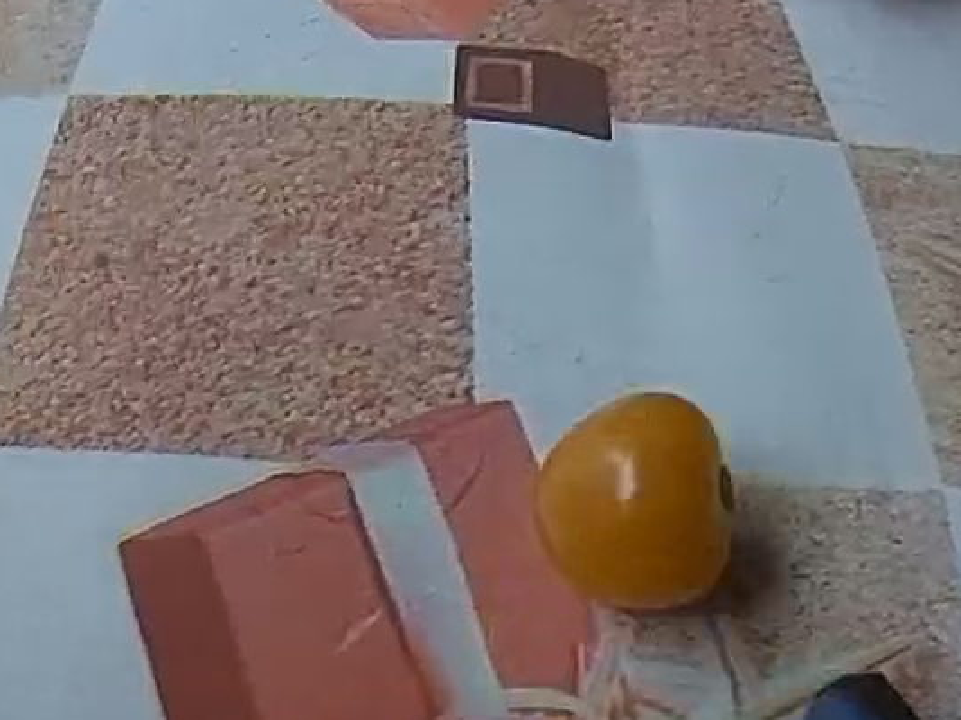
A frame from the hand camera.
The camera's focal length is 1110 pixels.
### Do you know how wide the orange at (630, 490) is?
Approximately 0.021 meters

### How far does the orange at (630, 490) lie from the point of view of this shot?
Approximately 0.110 meters

